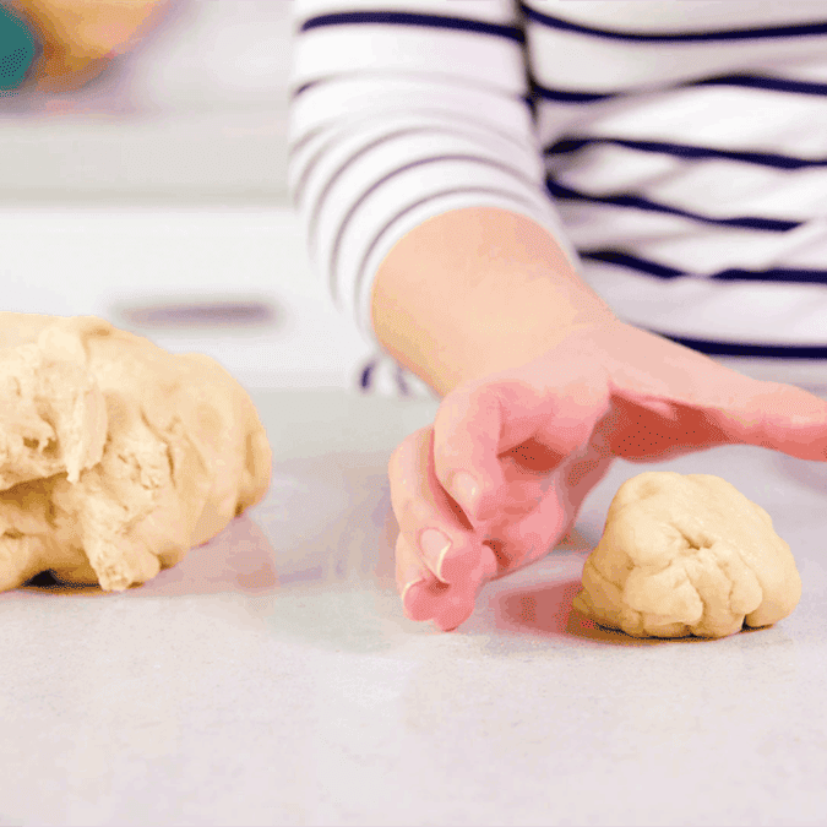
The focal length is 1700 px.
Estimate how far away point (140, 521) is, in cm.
51.8
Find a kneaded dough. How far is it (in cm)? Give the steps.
Position in the image: (687, 560)
Opposite edges: (587, 556), (796, 565)
Size in pixels = sqrt((796 - 587)^2 + (565 - 556)^2) = 209 px
Real size ≈ 6.0 cm
Depth = focal length * real size / size in pixels = 1700 * 6.0 / 209 = 48.8 cm
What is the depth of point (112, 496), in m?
0.52
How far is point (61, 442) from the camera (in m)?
0.51
